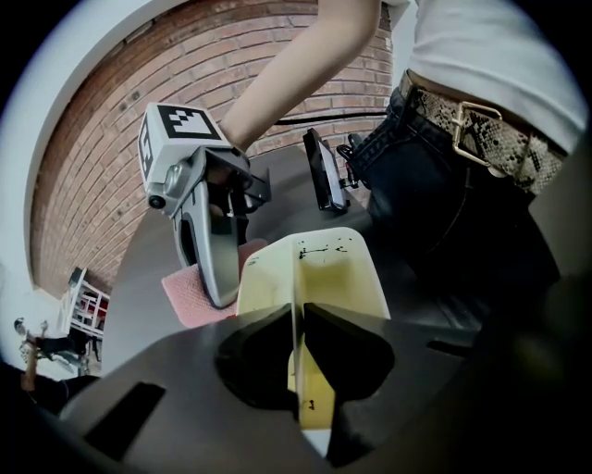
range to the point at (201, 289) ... 9.9 cm
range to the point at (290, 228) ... 26.0 cm
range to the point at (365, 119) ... 52.9 cm
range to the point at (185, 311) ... 8.5 cm
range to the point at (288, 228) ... 26.1 cm
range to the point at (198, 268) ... 10.5 cm
